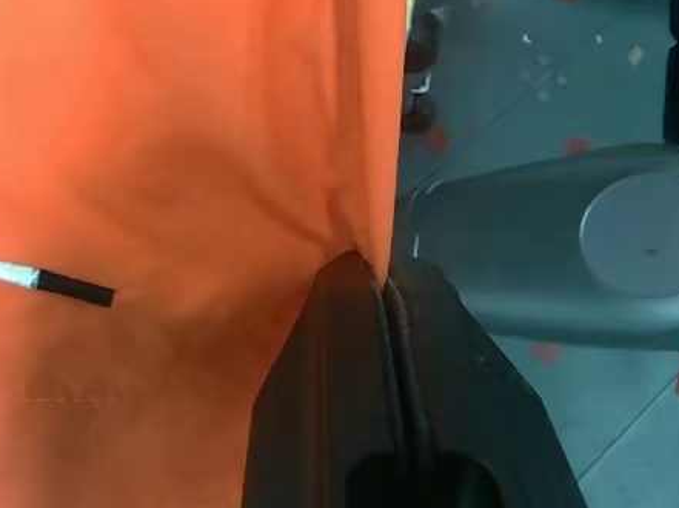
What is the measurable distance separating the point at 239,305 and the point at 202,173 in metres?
0.023

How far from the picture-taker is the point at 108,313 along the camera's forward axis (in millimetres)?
101

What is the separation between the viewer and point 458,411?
6.5 cm

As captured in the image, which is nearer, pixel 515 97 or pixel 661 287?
pixel 661 287

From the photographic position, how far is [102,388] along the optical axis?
103mm

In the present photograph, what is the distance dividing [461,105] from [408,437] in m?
0.999

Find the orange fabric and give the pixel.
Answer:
[107,74]

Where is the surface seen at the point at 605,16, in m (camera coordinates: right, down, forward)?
(0.486, -0.435, 1.091)

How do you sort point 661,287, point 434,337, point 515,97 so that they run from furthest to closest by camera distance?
point 515,97 → point 661,287 → point 434,337

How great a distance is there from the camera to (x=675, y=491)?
1.109 metres

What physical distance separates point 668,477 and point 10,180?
126.1cm

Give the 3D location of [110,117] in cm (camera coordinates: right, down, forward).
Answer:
(-3.9, -2.3, 10.0)

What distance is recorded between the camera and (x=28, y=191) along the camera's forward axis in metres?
0.099

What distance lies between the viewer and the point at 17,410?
10.2 centimetres

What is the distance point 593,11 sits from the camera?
1086 millimetres

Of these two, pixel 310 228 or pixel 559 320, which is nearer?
pixel 310 228

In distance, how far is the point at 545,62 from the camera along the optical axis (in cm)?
105.1
